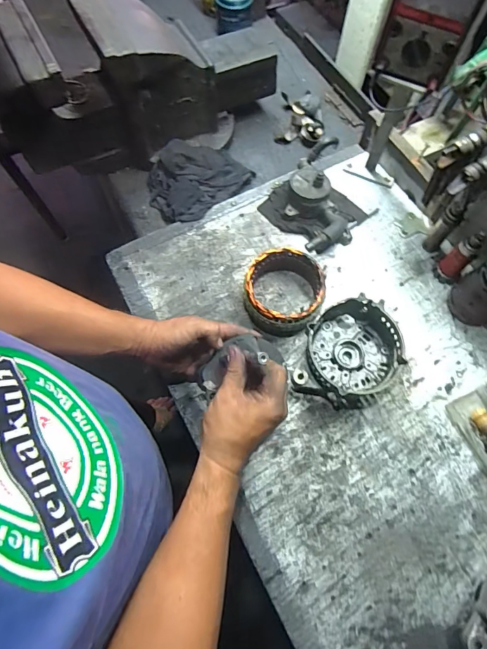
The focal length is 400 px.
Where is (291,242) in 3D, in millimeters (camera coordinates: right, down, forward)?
(90, -155, 724)

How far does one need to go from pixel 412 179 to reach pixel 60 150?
67.6 cm

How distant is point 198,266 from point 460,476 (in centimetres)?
53.8

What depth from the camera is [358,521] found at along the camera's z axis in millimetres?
578

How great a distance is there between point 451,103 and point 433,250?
54.3 cm

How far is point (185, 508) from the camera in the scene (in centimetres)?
44.0

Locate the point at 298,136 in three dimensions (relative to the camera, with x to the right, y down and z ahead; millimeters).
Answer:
(127, -433, 860)

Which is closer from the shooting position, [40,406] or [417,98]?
[40,406]

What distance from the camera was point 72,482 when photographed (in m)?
0.33

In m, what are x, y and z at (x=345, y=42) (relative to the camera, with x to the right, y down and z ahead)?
(0.282, -0.786, 1.002)

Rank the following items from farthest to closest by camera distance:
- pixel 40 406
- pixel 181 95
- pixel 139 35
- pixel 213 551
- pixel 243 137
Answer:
pixel 243 137 > pixel 181 95 > pixel 139 35 > pixel 213 551 > pixel 40 406

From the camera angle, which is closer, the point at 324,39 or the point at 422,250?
the point at 422,250

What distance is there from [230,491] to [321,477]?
7.91 inches

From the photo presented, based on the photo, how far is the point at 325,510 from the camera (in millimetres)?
585

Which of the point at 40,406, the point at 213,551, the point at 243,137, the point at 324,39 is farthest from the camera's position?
the point at 324,39

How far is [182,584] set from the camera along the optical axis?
40.2 centimetres

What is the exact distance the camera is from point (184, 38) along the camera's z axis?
68.3cm

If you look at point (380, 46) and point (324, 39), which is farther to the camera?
point (324, 39)

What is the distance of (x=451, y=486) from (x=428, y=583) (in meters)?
0.13

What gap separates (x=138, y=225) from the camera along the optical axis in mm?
776

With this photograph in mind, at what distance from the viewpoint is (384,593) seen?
551 mm

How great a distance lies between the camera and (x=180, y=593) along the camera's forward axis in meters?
0.40

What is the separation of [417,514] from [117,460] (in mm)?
437
